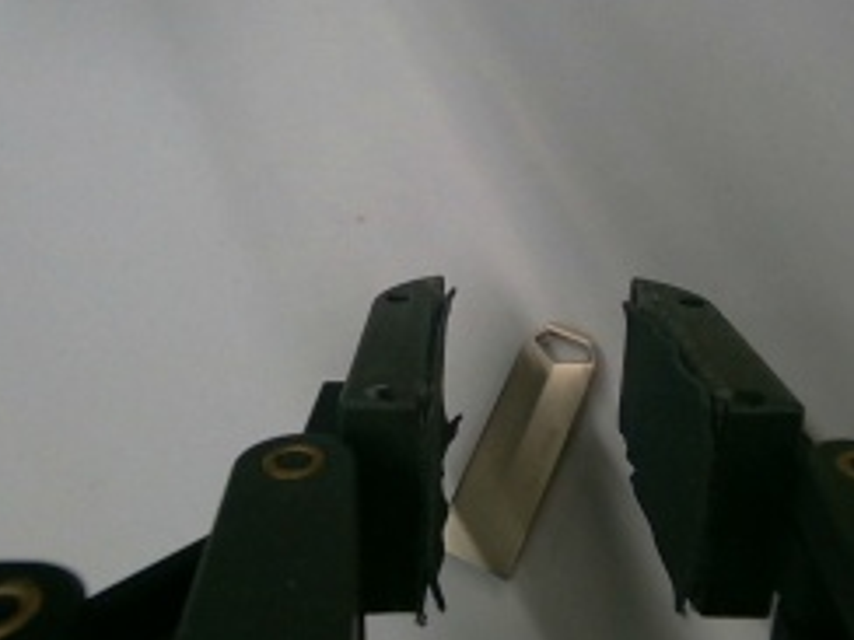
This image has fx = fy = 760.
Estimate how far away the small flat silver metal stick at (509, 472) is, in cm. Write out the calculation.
Physical size ≈ 3.8 cm
Endpoints: (472, 561), (571, 330)
Size in pixels = √((571 − 472)² + (561 − 330)²) = 251 px
Distance = focal length × physical size ÷ size in pixels = 760 × 3.8 ÷ 251 = 11.5 cm
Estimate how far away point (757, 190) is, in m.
0.13
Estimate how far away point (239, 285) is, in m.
0.13
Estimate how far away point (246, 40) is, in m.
0.15
